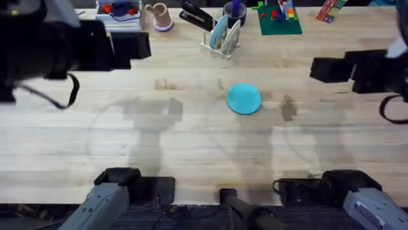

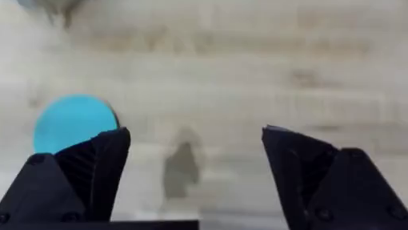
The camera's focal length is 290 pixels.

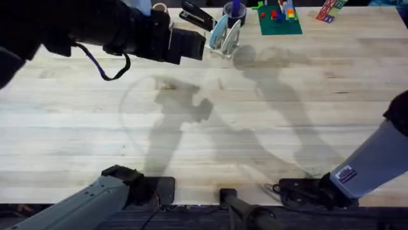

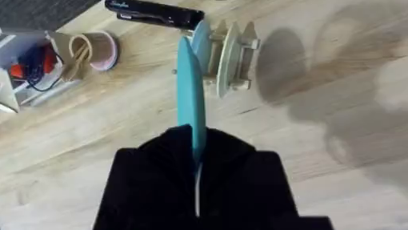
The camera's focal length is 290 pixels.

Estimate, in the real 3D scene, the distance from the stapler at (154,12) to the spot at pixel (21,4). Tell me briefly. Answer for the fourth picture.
Straight line: 2071 mm.
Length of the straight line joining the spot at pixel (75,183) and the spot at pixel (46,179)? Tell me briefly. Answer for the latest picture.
Just about 99 mm.
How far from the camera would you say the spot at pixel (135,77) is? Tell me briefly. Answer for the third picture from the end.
Somewhere near 417 mm.
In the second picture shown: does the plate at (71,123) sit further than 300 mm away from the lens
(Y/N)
Y
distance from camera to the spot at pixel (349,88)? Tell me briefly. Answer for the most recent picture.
Estimated at 442 mm.
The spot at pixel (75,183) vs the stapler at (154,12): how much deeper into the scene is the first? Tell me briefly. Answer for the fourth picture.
Estimated 186 mm.
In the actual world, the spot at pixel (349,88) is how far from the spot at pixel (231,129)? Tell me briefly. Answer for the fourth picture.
Looks like 196 mm.
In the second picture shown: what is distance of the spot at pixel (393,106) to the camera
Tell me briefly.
Somewhere near 413 mm.
